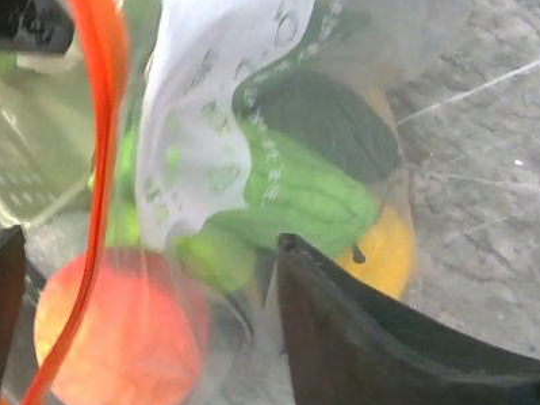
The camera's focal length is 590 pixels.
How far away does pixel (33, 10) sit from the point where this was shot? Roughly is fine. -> ~17 centimeters
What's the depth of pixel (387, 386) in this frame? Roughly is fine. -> ~8 centimeters
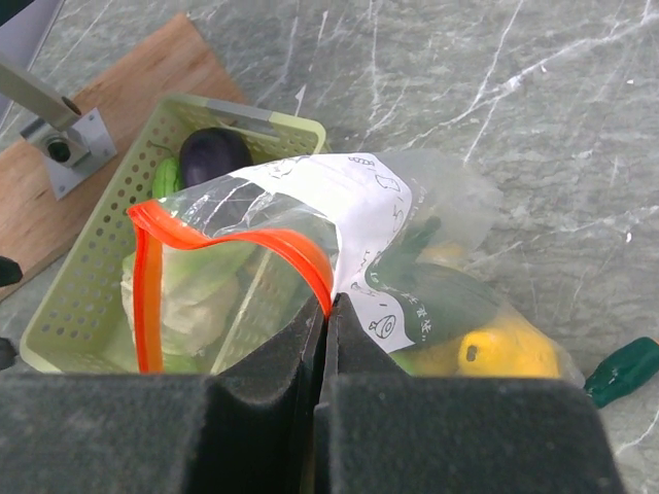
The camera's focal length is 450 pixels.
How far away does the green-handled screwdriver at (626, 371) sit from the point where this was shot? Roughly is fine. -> ~31 centimeters
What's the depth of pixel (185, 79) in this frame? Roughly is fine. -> ~58 centimeters
